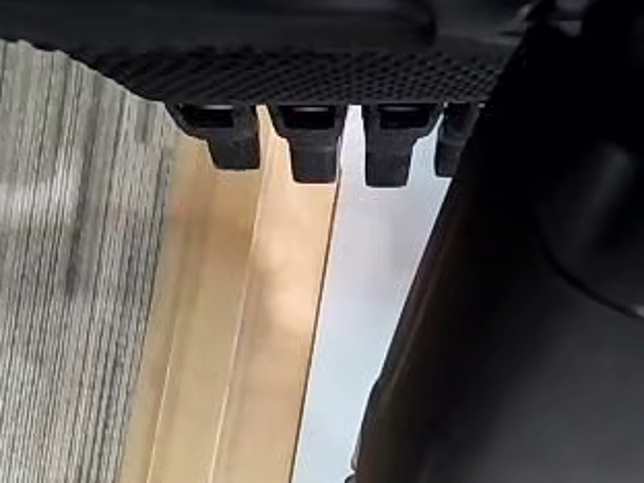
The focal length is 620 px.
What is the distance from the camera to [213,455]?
1.417 feet

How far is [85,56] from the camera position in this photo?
82 millimetres

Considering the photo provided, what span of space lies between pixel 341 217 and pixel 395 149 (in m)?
0.283

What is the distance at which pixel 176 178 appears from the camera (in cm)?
55.6

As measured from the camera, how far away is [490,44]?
2.52 inches

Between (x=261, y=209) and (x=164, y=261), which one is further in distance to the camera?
(x=164, y=261)

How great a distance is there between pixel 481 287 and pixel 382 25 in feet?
0.091

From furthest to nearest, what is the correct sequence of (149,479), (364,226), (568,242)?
1. (149,479)
2. (364,226)
3. (568,242)

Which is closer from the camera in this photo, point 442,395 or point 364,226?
point 442,395

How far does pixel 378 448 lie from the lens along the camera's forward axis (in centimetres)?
7.3

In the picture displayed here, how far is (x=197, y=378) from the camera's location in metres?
0.462

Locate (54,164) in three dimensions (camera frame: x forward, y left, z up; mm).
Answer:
(509, 210, 61)

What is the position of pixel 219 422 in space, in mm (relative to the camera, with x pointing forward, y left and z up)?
(430, 68, -122)

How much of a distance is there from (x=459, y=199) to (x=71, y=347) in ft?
1.721

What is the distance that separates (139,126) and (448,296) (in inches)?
20.20

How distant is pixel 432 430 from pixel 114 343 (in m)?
0.524

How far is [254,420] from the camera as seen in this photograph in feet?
1.441

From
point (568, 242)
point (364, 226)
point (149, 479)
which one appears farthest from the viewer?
point (149, 479)

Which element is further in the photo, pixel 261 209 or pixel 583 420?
pixel 261 209

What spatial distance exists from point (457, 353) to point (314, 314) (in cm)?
39.2

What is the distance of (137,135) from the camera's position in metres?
0.538

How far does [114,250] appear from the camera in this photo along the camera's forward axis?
54.0 cm

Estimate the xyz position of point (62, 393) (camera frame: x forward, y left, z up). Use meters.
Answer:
(0.532, 0.211, -0.124)
